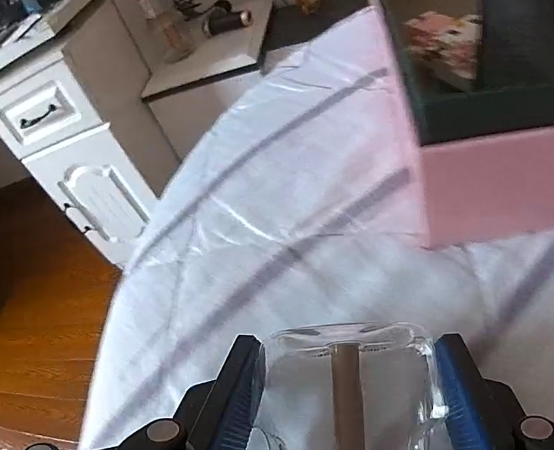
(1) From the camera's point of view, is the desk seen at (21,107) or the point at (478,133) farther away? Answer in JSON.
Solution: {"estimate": "desk seen at (21,107)"}
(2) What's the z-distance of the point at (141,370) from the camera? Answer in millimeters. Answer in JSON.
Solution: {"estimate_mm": 142}
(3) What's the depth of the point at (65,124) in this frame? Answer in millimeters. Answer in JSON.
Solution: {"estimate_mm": 838}
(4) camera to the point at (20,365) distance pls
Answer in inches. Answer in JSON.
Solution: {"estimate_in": 45.9}
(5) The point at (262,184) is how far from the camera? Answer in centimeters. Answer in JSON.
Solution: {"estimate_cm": 18.1}
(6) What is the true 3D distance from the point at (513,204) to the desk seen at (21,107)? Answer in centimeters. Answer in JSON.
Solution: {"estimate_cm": 95.0}
